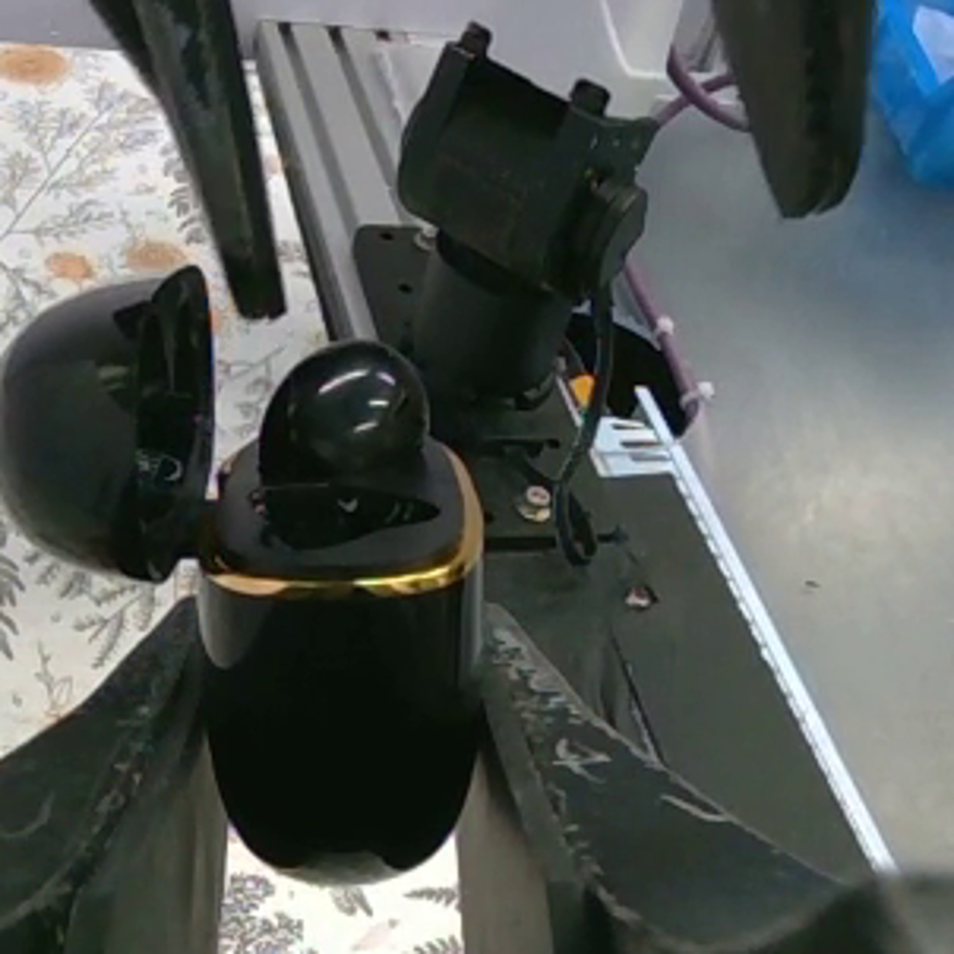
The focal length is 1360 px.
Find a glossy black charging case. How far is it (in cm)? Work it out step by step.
Pixel: (339, 753)
Edges: (100, 287), (466, 794)
Apparent size = sqrt((466 - 100)^2 + (794 - 287)^2) = 625 px
Real size: about 5.1 cm
Depth = focal length * real size / apparent size = 1360 * 5.1 / 625 = 11.1 cm
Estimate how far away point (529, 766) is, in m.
0.10
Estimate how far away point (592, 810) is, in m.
0.09
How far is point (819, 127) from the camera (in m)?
0.13
